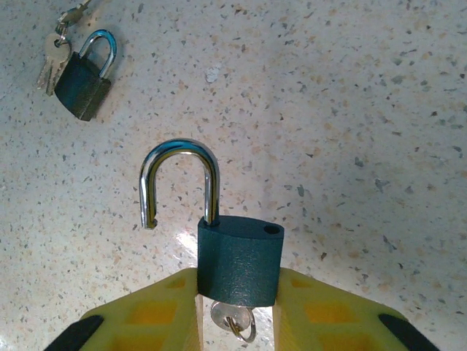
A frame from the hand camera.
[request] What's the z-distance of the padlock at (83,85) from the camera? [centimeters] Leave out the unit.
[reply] 16.3
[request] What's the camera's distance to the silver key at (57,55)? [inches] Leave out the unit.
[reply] 7.2
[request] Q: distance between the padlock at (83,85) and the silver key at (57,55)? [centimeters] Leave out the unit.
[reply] 4.4
